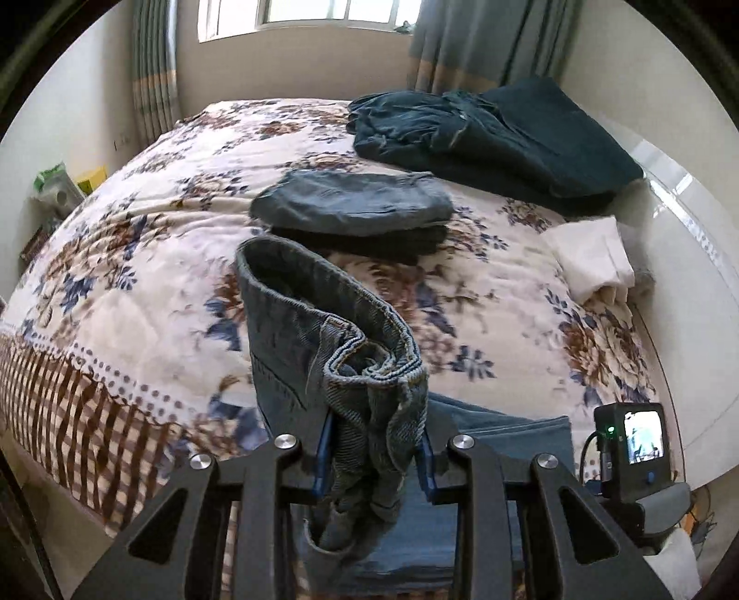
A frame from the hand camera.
> Any idea how far the surface at <488, 88> is from the surface at <416, 70>?
0.49 m
> Compute the depth of the surface at <336, 94> in camera coordinates.
1.56 m
> how far away is the surface at <355, 98> from the camera in this shot
1.58 m
> how far is it the surface at <183, 104> to the surface at <355, 98>
1.43 m
> How far is the surface at <301, 86> from me, looking through this camera?
1.51 m
